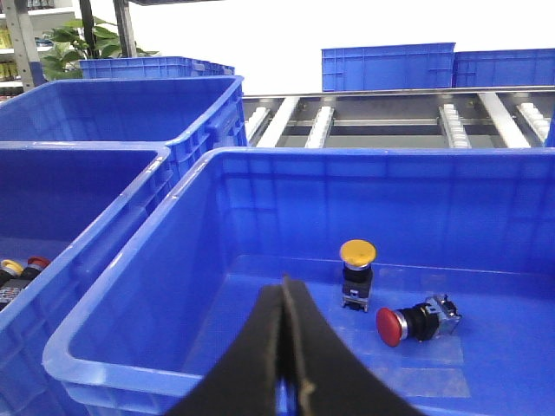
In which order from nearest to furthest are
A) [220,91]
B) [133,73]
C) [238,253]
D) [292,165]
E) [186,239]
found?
[186,239]
[292,165]
[238,253]
[220,91]
[133,73]

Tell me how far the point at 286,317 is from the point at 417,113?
1.112 meters

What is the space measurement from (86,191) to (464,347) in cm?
50.3

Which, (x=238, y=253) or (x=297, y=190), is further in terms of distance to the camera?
(x=238, y=253)

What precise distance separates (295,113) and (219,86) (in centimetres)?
32.4

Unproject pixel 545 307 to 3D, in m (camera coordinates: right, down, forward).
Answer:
(0.296, 0.120, 0.473)

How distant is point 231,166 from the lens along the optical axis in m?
0.520

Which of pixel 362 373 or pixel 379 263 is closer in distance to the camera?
pixel 362 373

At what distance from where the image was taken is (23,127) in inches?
32.17

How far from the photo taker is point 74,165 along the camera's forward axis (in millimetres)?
569

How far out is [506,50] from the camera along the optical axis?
1634 mm

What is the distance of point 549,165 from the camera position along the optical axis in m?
0.441

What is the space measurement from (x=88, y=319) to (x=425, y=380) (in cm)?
31.4

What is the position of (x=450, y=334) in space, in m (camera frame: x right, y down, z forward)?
(0.186, 0.145, 0.457)

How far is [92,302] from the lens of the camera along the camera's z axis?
30.2 centimetres

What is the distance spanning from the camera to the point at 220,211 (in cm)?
53.4

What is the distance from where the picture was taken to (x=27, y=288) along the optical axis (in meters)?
0.322
